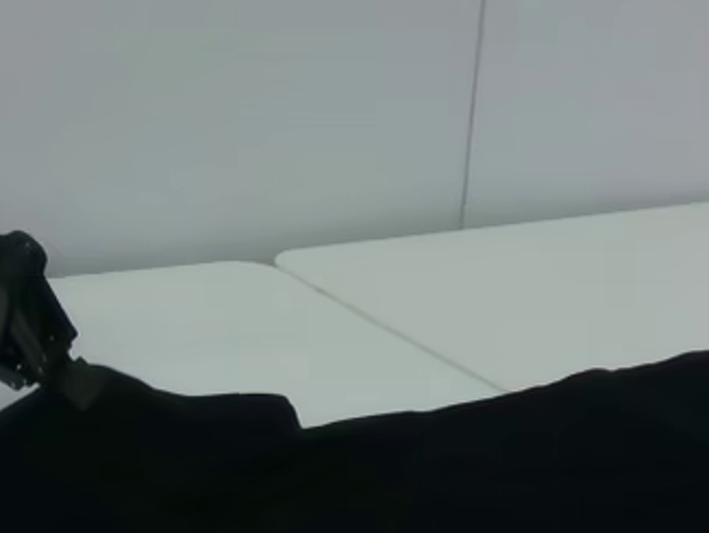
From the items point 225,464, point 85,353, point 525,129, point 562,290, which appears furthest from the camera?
point 525,129

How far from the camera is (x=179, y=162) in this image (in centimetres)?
87.7

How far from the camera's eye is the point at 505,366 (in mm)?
730

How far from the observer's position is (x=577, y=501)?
1.870 feet

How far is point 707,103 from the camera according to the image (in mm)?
1108

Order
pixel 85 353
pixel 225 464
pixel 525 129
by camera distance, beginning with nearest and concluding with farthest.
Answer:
pixel 225 464, pixel 85 353, pixel 525 129

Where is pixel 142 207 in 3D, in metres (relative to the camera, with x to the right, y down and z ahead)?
(-0.142, -0.039, 0.873)

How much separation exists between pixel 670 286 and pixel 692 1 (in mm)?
279

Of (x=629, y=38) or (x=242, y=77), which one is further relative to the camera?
(x=629, y=38)

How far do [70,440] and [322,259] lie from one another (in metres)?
0.370

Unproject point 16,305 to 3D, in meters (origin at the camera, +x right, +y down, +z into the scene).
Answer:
(-0.151, 0.017, 0.579)

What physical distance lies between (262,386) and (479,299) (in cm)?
21.1

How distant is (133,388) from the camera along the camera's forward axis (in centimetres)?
62.4

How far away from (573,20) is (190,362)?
460 millimetres

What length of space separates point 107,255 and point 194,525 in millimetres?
387

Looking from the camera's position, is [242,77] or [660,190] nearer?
[242,77]

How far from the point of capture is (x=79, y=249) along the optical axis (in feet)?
2.810

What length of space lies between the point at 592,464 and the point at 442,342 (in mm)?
171

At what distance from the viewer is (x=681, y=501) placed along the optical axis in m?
0.578

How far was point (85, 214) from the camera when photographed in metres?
0.852

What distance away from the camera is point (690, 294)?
88.4 cm

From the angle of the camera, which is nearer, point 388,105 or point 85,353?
point 85,353

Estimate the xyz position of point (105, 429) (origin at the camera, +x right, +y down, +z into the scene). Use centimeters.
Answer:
(-11.0, 7.2, 57.7)
